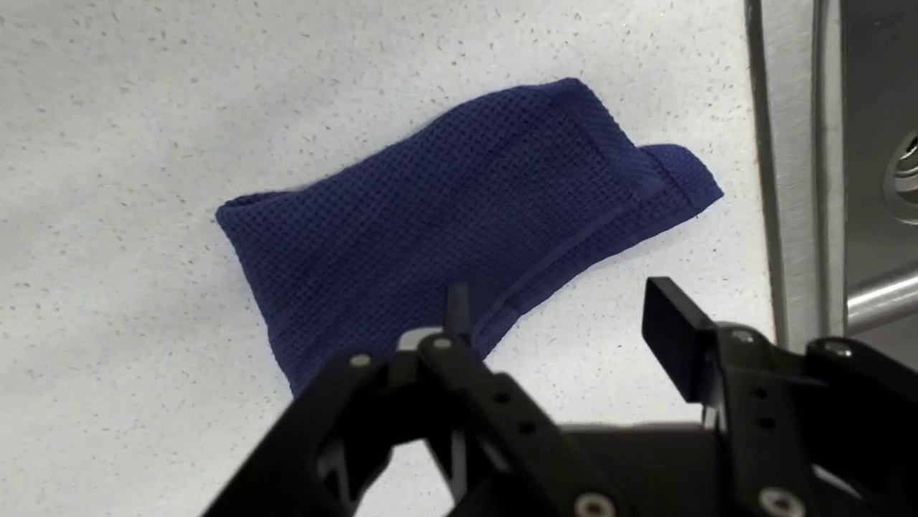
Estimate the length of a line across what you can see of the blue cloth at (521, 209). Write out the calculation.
Actual span ≈ 23.8 cm
Opposite edges: (264, 317), (674, 146)
Span in pixels = sqrt((674 - 264)^2 + (317 - 146)^2) = 444 px
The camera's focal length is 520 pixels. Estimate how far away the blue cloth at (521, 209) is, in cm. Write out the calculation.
Depth = focal length * actual span / span in pixels = 520 * 23.8 / 444 = 27.9 cm
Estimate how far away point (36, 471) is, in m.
0.360
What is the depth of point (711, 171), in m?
0.293
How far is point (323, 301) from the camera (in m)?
0.286
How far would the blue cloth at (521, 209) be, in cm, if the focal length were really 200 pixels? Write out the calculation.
Depth = focal length * actual span / span in pixels = 200 * 23.8 / 444 = 10.7 cm
